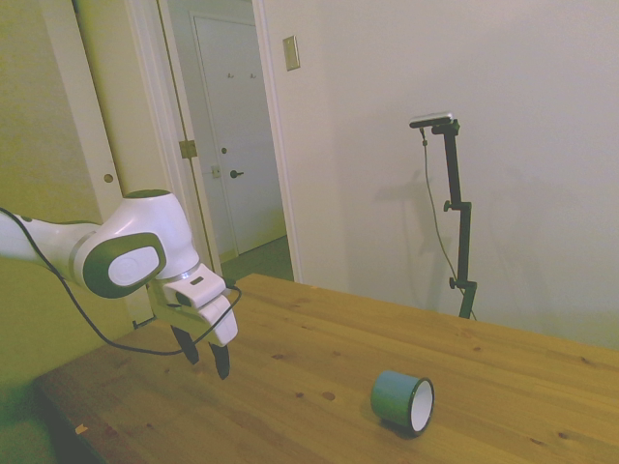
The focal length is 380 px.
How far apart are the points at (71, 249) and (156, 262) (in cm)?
11.8
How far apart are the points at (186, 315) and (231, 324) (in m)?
0.09
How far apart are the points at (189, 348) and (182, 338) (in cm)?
2.8
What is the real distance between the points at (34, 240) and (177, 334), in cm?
29.2
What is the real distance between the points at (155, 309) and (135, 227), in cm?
23.2
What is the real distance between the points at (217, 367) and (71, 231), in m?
0.33
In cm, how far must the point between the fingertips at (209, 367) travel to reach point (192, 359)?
4.1
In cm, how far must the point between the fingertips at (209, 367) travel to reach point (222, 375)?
4.9
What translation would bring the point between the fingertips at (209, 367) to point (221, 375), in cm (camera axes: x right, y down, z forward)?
3.2, 0.0, -3.9
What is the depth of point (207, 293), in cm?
59.4
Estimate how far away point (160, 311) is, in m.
0.71
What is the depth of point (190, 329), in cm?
66.2
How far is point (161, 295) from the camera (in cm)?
61.8
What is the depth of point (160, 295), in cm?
61.9
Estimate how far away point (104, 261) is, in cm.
50.6
